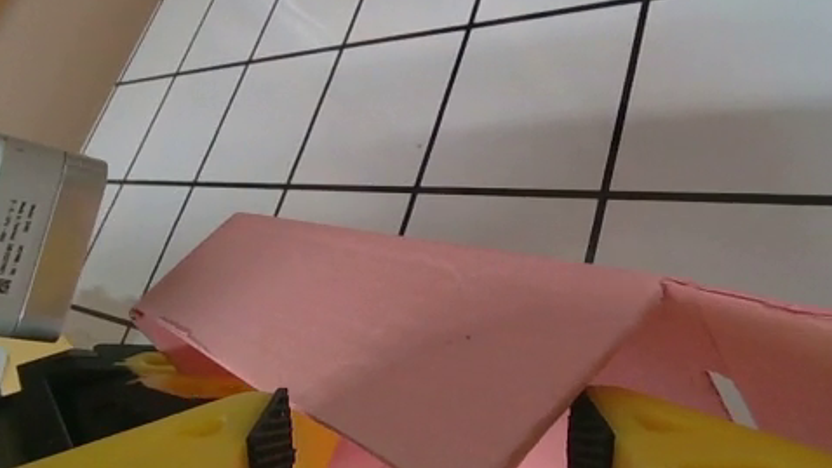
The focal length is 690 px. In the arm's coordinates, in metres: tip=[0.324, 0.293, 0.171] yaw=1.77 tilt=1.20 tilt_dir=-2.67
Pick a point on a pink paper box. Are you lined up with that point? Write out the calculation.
Pink paper box: pixel (442, 355)
Spot straight below the gripper: (433, 428)
Gap right in the image ≈ -0.003 m
Gap up in the image ≈ 0.013 m
Image right, in the arm's axes = (cos(yaw), sin(yaw)) = (cos(1.77), sin(1.77)) = (-0.198, 0.980)
Image up, in the arm's axes = (-sin(yaw), cos(yaw)) = (-0.980, -0.198)
Move = gap right × image right + gap up × image up = -0.003 × (-0.198, 0.980) + 0.013 × (-0.980, -0.198) = (-0.012, -0.006) m
Target = tip + move = (0.324, 0.293) + (-0.012, -0.006) = (0.312, 0.287) m
Length of the move = √((-0.012)² + (-0.006)²) = 0.013 m
Lined up (within 0.02 m)? 0.013 < 0.02, so yes
